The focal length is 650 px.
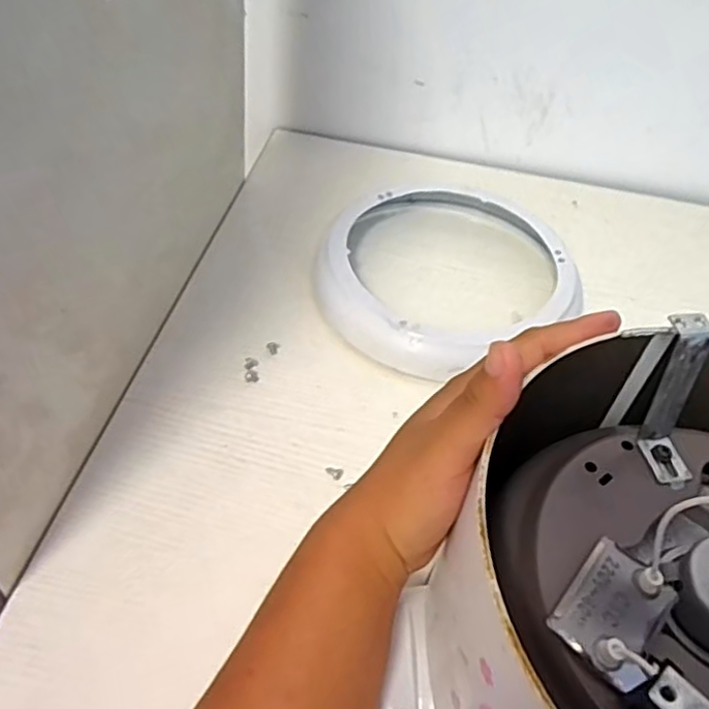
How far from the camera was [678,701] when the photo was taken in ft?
0.52

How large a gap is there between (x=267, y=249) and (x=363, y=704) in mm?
359

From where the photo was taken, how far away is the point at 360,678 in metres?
0.25

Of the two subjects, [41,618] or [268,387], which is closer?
[41,618]

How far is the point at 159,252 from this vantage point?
421 millimetres

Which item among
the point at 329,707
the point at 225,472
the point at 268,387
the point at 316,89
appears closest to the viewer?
the point at 329,707

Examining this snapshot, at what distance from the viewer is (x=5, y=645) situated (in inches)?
12.10

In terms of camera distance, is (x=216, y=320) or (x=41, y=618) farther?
(x=216, y=320)

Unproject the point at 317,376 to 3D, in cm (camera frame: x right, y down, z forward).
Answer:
(-2.5, 1.5, 44.2)

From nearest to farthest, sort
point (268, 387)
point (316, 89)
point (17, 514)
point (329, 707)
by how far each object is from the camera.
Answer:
point (329, 707) → point (17, 514) → point (268, 387) → point (316, 89)

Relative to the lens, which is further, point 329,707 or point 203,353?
point 203,353

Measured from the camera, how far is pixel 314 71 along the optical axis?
0.61 meters

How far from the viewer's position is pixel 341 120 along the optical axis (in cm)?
64.3

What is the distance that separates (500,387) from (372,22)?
1.537 feet

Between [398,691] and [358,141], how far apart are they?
52.2cm

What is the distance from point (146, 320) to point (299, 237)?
0.515 feet

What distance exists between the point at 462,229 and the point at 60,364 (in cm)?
36.7

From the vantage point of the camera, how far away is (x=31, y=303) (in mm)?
284

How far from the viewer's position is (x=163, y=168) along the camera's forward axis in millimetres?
401

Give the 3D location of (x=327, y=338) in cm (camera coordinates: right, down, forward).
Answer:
(-2.0, -1.2, 46.5)

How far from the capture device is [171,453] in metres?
0.39

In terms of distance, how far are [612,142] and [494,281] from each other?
225mm

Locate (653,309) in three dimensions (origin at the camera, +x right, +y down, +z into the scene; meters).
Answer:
(0.240, -0.036, 0.518)
